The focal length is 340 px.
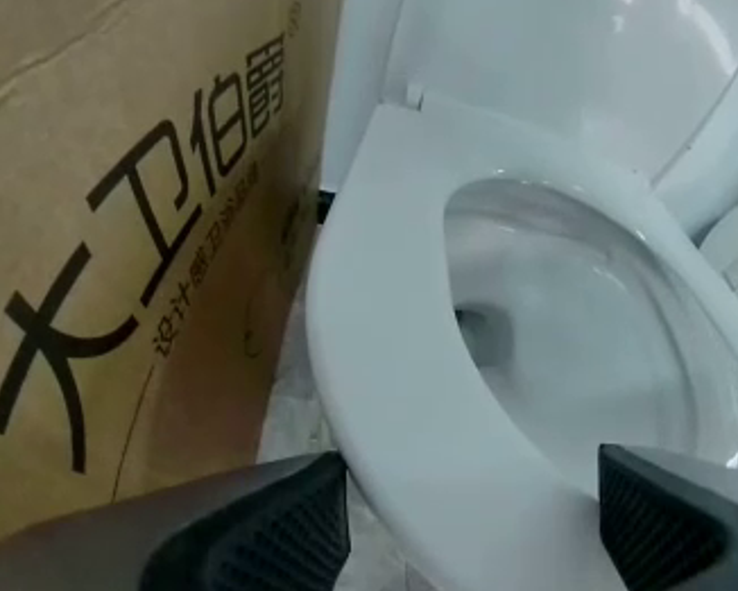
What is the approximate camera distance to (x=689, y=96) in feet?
0.76

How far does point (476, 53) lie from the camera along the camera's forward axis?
0.27 metres

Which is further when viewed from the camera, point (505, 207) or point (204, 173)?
point (505, 207)

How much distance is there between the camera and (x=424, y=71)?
291 millimetres

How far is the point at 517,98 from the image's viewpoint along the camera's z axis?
0.961 ft

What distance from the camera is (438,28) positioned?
0.26 m

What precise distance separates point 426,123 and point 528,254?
0.20 metres

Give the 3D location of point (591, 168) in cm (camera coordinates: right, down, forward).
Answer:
(22.9, -13.9, 29.7)

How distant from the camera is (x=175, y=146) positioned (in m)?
0.19

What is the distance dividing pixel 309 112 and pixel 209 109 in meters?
0.27

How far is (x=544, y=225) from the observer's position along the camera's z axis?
1.083ft

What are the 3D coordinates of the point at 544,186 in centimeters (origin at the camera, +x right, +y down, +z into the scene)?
(15.6, -10.2, 27.5)

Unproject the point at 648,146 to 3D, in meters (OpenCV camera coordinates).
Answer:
(0.313, -0.180, 0.287)

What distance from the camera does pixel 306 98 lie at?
1.369 feet

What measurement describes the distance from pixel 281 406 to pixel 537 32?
23.79 inches

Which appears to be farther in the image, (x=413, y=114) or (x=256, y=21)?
(x=413, y=114)

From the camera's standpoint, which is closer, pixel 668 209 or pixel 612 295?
pixel 612 295

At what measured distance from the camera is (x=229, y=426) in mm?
370

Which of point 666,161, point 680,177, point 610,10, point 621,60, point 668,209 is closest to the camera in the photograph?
point 610,10

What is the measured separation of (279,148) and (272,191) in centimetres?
4.8

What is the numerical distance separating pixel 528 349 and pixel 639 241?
0.619ft

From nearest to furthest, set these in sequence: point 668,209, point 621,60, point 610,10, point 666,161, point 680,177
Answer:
point 610,10 → point 621,60 → point 666,161 → point 680,177 → point 668,209

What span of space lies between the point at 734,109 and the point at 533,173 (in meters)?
0.63
